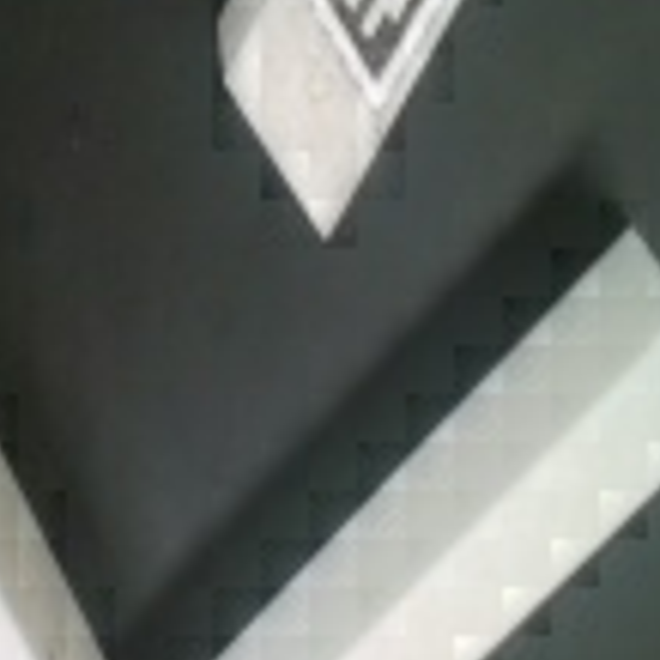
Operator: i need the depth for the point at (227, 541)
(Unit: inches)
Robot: The point at (227, 541) sits 9.9 in from the camera.
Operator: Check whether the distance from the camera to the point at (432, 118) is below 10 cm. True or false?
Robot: False.
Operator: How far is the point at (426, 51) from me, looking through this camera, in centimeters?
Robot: From the viewpoint of this photo, the point at (426, 51) is 20.1 cm away.
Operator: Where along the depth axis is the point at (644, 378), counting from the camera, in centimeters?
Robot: The camera is separated from the point at (644, 378) by 22.9 cm.
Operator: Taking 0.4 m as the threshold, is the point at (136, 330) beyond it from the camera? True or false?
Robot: False.
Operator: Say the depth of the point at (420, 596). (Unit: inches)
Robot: The distance from the camera to the point at (420, 596) is 9.2 in.
